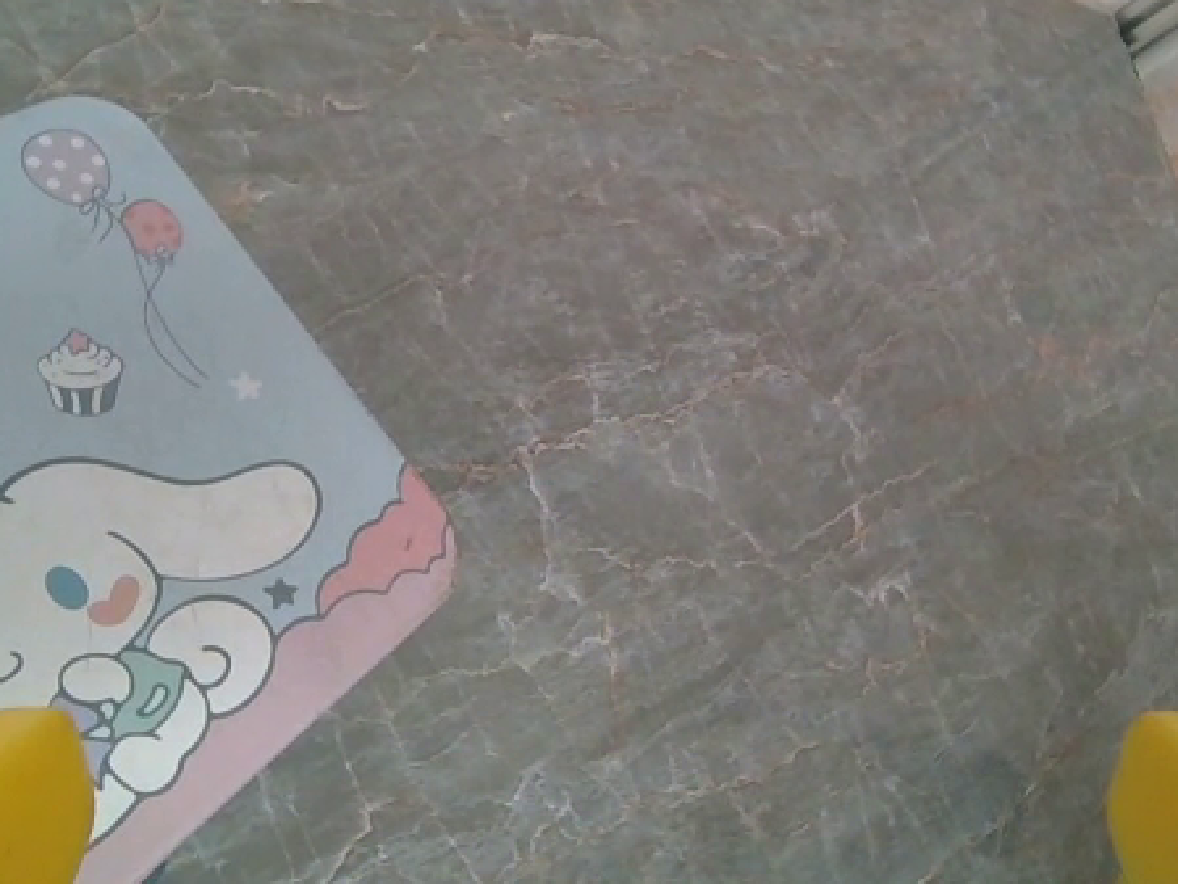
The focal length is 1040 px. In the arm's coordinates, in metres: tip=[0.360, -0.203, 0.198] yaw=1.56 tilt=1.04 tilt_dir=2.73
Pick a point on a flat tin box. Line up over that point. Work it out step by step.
Flat tin box: pixel (22, 428)
Spot straight below the gripper: (162, 839)
Gap right in the picture ~ -0.051 m
Gap up in the picture ~ 0.061 m
Picture right, in the arm's axes = (cos(yaw), sin(yaw)) = (cos(1.56), sin(1.56)) = (0.011, 1.000)
Picture up, in the arm's axes = (-sin(yaw), cos(yaw)) = (-1.000, 0.011)
Move = gap right * picture right + gap up * picture up = -0.051 * (0.011, 1.000) + 0.061 * (-1.000, 0.011) = (-0.062, -0.050) m
Target = tip + move = (0.360, -0.203) + (-0.062, -0.050) = (0.298, -0.253) m
Length of the move = sqrt((-0.062)**2 + (-0.050)**2) = 0.080 m
Already lined up (within 0.02 m)? 0.080 >= 0.02, so no
